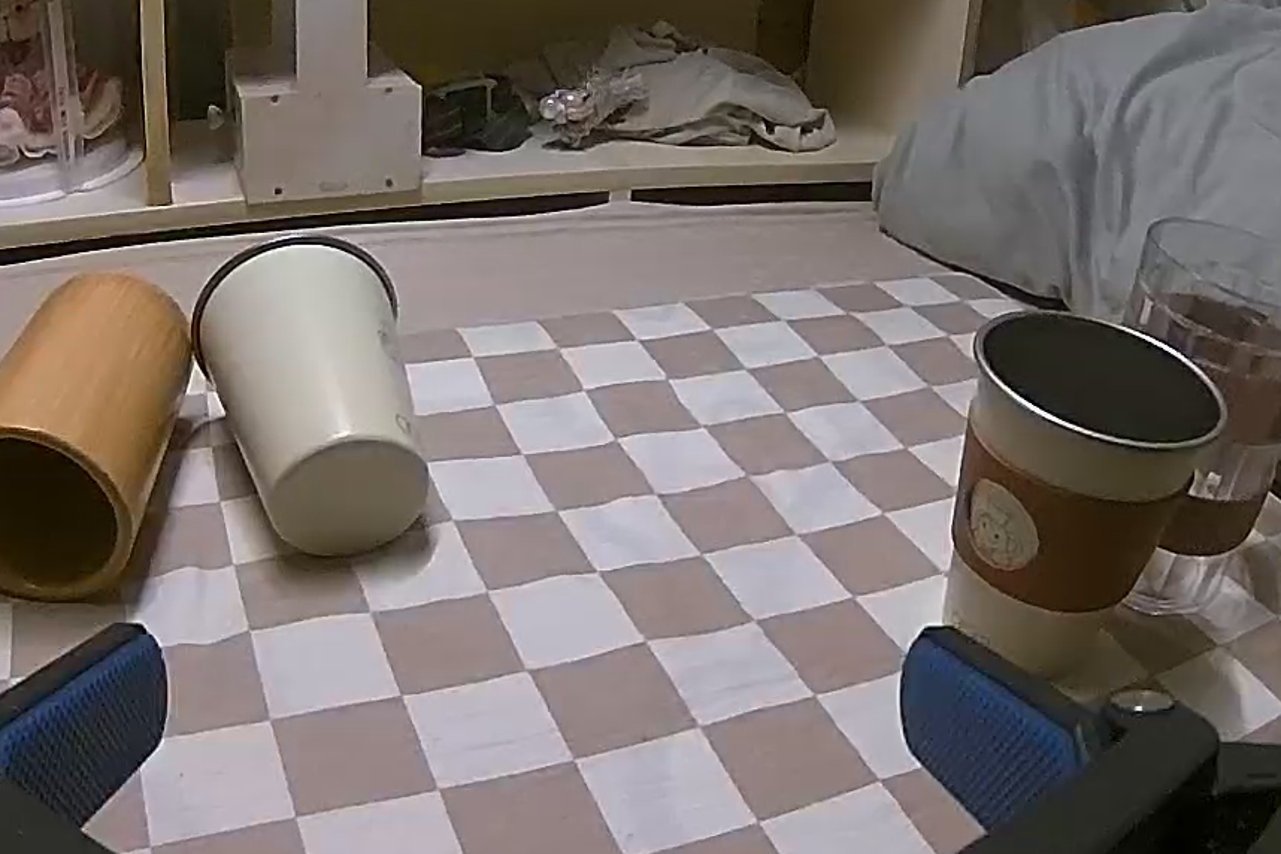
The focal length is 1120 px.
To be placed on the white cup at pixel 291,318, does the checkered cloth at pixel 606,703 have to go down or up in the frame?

up

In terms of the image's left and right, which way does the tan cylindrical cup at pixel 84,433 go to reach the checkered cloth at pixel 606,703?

right

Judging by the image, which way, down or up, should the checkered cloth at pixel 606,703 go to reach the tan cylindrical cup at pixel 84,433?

up

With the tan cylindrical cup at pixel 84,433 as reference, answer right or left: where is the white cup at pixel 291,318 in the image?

right

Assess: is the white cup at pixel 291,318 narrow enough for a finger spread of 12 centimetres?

yes

